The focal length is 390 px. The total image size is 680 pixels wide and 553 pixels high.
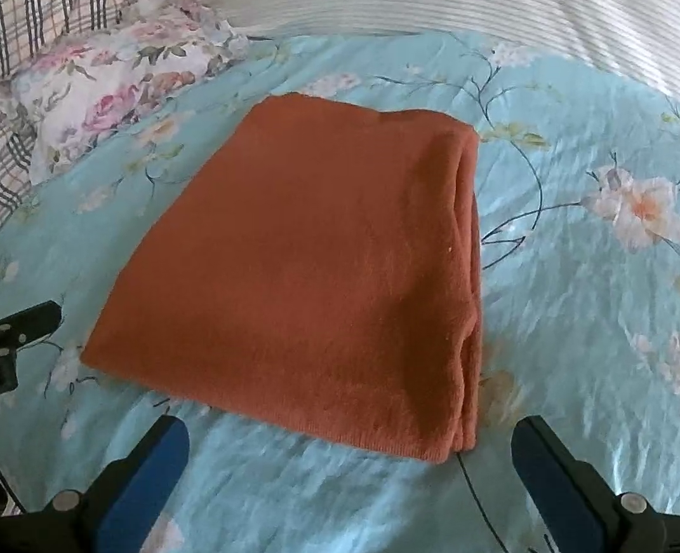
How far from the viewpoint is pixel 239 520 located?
0.160m

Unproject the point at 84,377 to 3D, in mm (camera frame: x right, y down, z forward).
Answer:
(-182, 68, 228)

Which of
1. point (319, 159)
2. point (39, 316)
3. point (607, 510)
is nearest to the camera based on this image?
point (607, 510)

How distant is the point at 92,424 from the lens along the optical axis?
0.200 metres

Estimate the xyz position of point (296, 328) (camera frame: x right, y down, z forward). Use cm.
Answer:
(-2.3, 2.7, 20.2)

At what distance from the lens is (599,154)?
0.307 meters

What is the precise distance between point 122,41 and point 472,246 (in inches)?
26.20

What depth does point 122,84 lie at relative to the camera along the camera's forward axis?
1.695 feet

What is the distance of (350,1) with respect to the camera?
1.636 ft

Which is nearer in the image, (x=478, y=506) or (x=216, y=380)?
(x=478, y=506)

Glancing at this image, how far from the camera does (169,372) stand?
0.658 ft

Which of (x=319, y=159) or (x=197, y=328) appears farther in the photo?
(x=319, y=159)

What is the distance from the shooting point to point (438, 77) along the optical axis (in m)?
0.421

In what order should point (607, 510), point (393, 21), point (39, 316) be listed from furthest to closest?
point (393, 21) > point (39, 316) > point (607, 510)

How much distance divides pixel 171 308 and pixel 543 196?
11.68 inches

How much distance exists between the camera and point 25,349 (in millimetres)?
258

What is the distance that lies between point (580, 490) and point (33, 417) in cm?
31.8

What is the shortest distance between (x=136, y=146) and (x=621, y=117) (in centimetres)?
61.7

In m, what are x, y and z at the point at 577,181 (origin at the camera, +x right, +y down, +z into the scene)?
(0.211, -0.089, 0.297)

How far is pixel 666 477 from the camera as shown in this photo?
11.7cm

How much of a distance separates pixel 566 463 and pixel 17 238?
1.947ft

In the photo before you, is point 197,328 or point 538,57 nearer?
point 197,328

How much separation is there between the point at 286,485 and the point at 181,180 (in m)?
0.328
